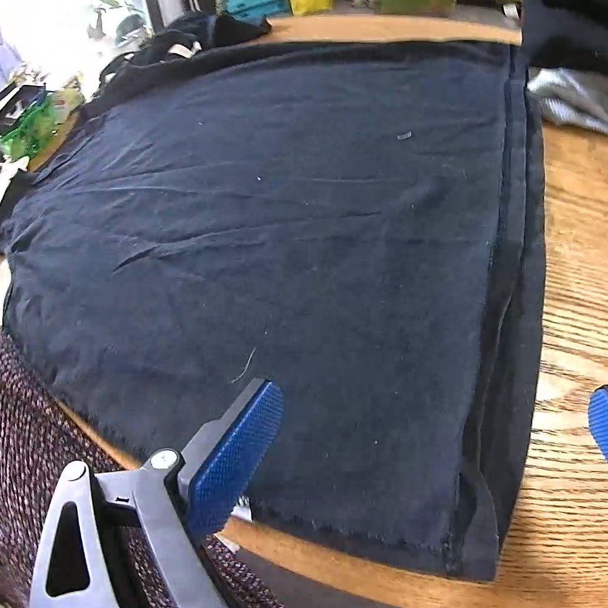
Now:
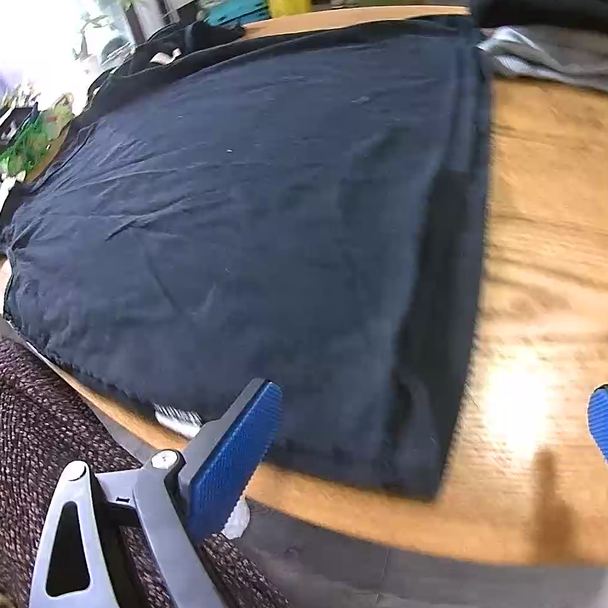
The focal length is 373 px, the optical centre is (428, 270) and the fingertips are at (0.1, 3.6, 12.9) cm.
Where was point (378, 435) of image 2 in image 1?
[445, 533]
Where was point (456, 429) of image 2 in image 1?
[511, 521]
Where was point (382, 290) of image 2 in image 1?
[441, 377]
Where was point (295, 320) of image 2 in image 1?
[344, 403]
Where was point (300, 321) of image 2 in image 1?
[351, 405]
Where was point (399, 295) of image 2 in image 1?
[460, 385]
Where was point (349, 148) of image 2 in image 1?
[393, 195]
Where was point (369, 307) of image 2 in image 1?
[427, 397]
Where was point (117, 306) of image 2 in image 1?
[135, 352]
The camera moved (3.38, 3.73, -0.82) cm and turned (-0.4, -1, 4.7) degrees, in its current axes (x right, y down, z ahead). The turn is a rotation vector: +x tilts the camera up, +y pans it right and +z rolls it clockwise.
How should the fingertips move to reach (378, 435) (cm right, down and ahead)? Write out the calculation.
In image 1: (445, 533)
Lens distortion: too large to triangulate
Depth by eye: about 13.3 cm
Right of the camera: about -1.9 cm
Down from the camera: about 6.4 cm
Offset = (right, down, depth) - fingertips = (-1.9, 6.4, 13.3) - (0.1, 3.6, 12.9) = (-2.0, 2.8, 0.4) cm
Between the fingers? no
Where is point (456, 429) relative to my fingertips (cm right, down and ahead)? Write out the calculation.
In image 1: (511, 521)
Lens distortion: too large to triangulate
Depth by eye: about 14.0 cm
Right of the camera: about 1.1 cm
Down from the camera: about 6.4 cm
Offset = (right, down, depth) - fingertips = (1.1, 6.4, 14.0) - (0.1, 3.6, 12.9) = (1.0, 2.8, 1.1) cm
Between the fingers? no
